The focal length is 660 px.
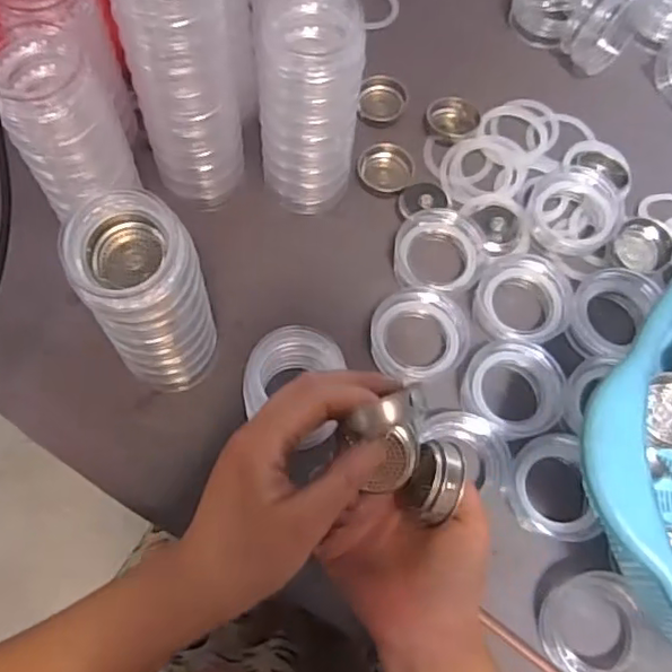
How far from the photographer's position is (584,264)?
0.55 meters

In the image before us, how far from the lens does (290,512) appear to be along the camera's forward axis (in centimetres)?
28.3

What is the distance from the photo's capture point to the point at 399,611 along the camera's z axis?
0.33m

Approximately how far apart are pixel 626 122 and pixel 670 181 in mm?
72

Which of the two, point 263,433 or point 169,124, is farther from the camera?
point 169,124

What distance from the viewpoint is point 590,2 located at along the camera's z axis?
0.57m

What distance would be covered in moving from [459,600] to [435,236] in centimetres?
28.3

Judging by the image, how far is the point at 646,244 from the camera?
1.741ft

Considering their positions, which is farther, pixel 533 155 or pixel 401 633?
pixel 533 155

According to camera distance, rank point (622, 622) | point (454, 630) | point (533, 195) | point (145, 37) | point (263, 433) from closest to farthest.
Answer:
point (263, 433) → point (454, 630) → point (145, 37) → point (622, 622) → point (533, 195)

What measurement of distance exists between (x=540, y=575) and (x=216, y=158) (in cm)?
37.9

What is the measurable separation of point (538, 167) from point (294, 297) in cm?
23.0

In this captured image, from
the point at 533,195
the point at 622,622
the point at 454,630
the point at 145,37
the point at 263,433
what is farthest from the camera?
the point at 533,195

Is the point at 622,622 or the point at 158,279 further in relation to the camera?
the point at 622,622

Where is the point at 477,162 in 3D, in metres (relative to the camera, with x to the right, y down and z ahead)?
(0.116, -0.145, 0.565)

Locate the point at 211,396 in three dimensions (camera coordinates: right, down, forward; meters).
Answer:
(-0.094, 0.046, 0.485)

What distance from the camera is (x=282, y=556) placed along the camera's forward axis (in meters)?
0.28

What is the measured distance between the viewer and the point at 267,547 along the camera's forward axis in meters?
0.28

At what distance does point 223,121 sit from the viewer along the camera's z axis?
0.48 m

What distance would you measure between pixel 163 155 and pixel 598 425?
0.35 meters

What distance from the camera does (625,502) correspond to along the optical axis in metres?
0.32

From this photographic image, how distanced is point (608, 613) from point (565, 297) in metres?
0.22

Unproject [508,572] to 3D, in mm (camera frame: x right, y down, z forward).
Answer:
(115, 160, 451)
